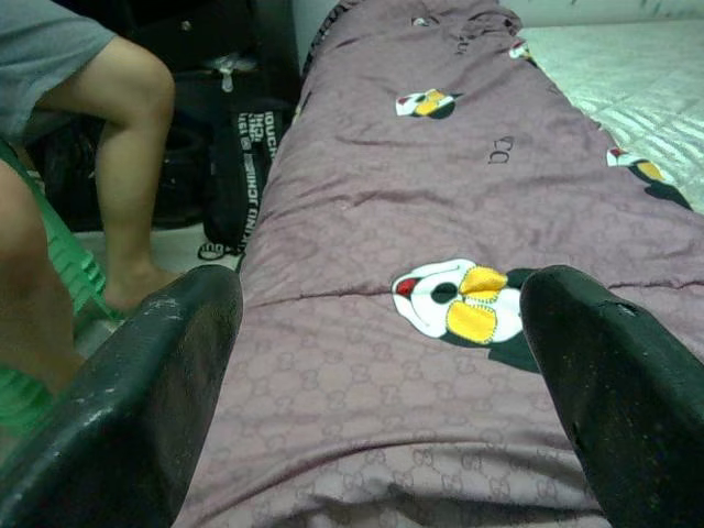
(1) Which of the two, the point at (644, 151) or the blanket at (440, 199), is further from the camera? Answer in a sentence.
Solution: Ranking the point at (644, 151) and the blanket at (440, 199) by depth, the farther comes out as the point at (644, 151).
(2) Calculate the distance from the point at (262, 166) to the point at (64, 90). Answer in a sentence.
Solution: A straight line from the point at (262, 166) to the point at (64, 90) would be 47.3cm long.
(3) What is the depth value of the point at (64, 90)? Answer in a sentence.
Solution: The distance from the camera to the point at (64, 90) comes out to 66.9cm.
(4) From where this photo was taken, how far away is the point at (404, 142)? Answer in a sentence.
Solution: Along the camera's viewing axis, the point at (404, 142) is 60.4cm out.
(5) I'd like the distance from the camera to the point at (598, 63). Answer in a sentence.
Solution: Looking through the camera, the point at (598, 63) is about 93.7cm away.
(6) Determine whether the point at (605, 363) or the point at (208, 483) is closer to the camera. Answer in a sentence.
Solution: Between the point at (605, 363) and the point at (208, 483), the one closer to the camera is the point at (605, 363).
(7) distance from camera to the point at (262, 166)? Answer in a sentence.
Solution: Seen from the camera, the point at (262, 166) lies at a depth of 109.3cm.
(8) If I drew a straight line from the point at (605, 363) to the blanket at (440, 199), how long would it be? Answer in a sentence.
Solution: The real-world distance between the point at (605, 363) and the blanket at (440, 199) is approximately 40.7cm.
